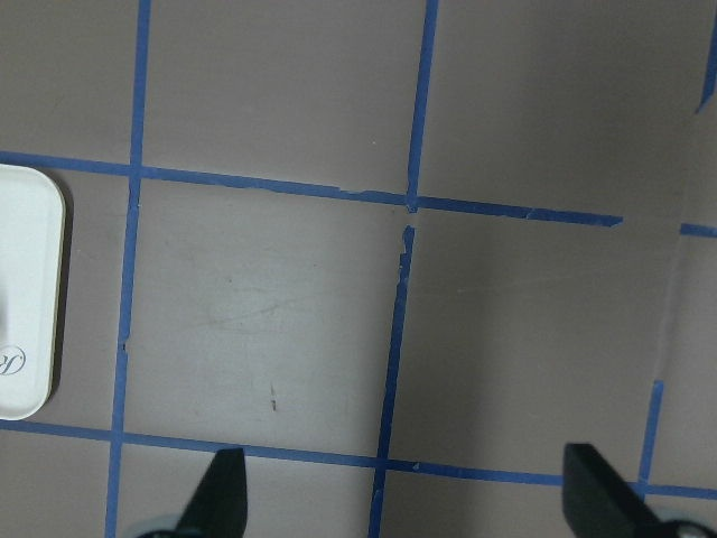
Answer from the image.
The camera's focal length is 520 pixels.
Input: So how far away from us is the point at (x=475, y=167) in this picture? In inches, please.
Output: Approx. 17.8 in.
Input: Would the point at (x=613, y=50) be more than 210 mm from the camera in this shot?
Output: Yes.
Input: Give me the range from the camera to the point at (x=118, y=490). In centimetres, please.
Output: Approx. 47.8 cm.
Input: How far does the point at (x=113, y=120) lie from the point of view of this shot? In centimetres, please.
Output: Approx. 44.8 cm.
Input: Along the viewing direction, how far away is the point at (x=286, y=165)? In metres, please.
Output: Approx. 0.452 m.
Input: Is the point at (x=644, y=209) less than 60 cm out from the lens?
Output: Yes.
